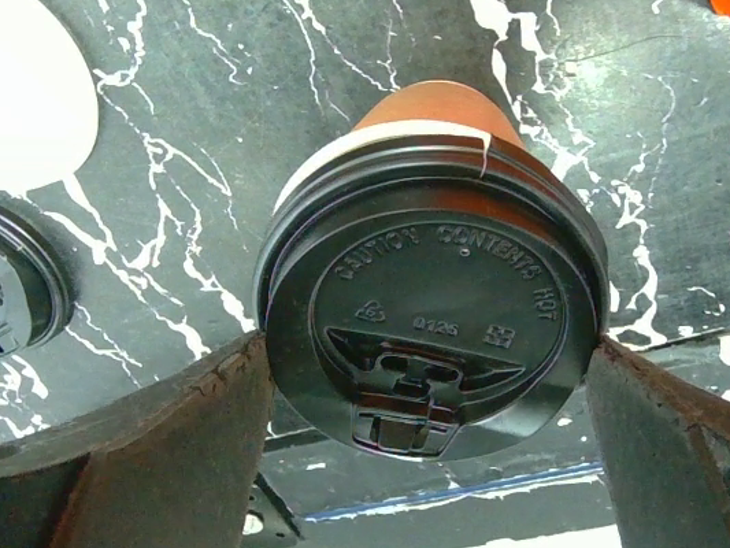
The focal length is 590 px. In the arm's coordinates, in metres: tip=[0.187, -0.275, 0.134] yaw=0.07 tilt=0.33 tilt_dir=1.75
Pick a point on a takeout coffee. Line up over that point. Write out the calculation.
Takeout coffee: at (430, 313)
Going straight down, the gripper lands at: (429, 347)
Gap right in the picture ≈ 0.001 m
Gap up in the picture ≈ 0.016 m
Picture right, in the arm's axes = (cos(yaw), sin(yaw)) = (cos(0.07), sin(0.07)) = (0.998, 0.070)
Picture up, in the arm's axes = (-sin(yaw), cos(yaw)) = (-0.070, 0.998)
Move = gap right × picture right + gap up × picture up = 0.001 × (0.998, 0.070) + 0.016 × (-0.070, 0.998) = (0.000, 0.016) m
Target = tip + move = (0.187, -0.275) + (0.000, 0.016) = (0.187, -0.259) m
Distance to move = √(0.000² + 0.016²) = 0.016 m
Lined up before moving (within 0.02 m)? 0.016 < 0.02, so yes
